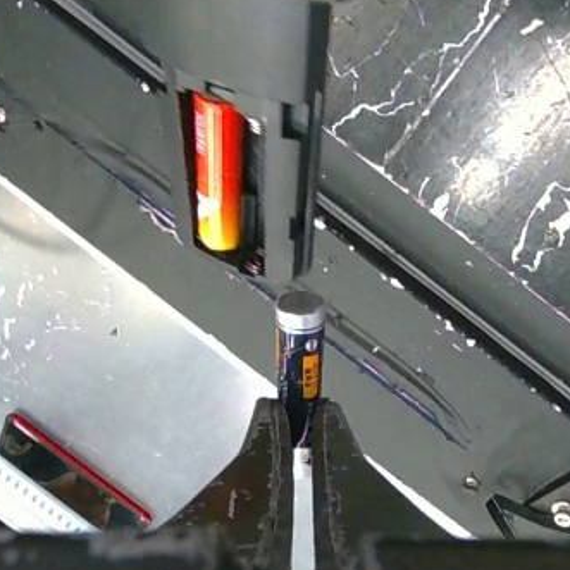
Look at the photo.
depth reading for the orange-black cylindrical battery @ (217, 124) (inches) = 6
